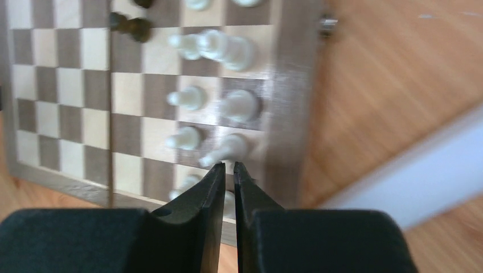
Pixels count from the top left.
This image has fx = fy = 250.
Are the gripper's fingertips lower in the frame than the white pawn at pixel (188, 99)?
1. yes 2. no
1

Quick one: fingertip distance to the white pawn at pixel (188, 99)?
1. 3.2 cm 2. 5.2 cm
2

